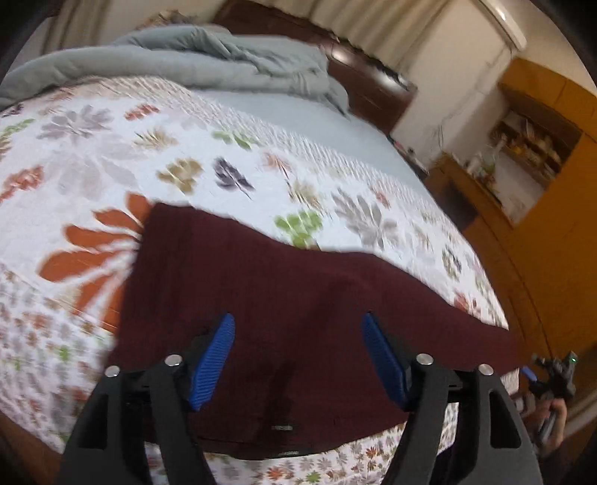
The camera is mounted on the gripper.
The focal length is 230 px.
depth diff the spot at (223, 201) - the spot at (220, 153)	-3.2 in
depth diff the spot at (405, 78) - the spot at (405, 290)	41.8 in
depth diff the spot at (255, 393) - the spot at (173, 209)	-2.5 in
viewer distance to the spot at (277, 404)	5.5 in
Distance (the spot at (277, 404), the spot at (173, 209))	7.8 in
